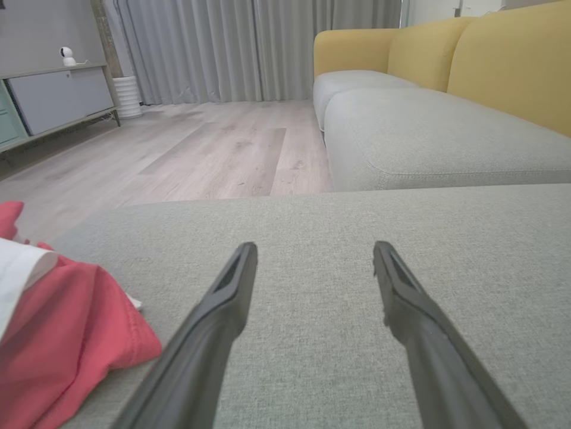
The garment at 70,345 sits 17 centimetres from the camera.
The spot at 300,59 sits 331 centimetres from the camera.
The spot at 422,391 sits 6 centimetres from the camera.
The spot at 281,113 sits 279 centimetres from the camera.
